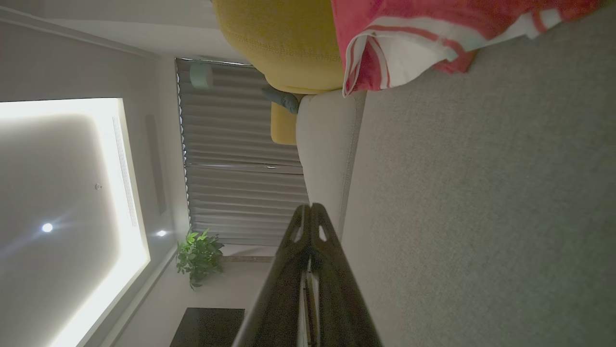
Tell me the distance from the camera to the pleated curtain near column 240, row 159.
[A] 85.4 cm
[B] 180.6 cm
[C] 382.2 cm
Answer: C
Estimate depth: the garment near column 408, row 33.
[A] 2.2 cm
[B] 7.6 cm
[C] 14.0 cm
[D] 4.1 cm
Answer: C
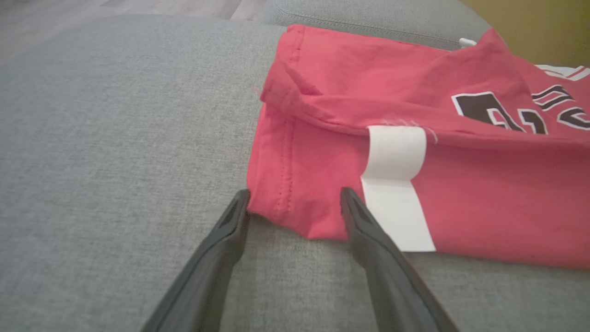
Tell me the distance from the camera to the spot at pixel column 186, row 197.
[A] 10.7 cm
[B] 7.0 cm
Answer: A
Estimate depth: the white label near column 396, row 184.
[A] 49.2 cm
[B] 10.9 cm
[C] 23.2 cm
[D] 5.2 cm
Answer: B
